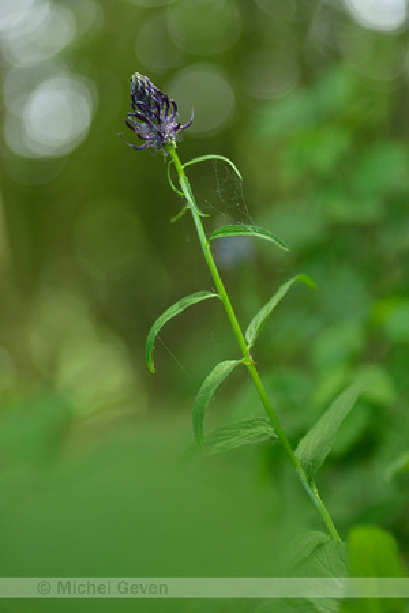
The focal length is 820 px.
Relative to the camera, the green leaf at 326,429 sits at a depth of 36.3 cm.
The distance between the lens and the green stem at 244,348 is 35.5 cm.
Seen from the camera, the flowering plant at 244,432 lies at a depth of 36.0 cm.
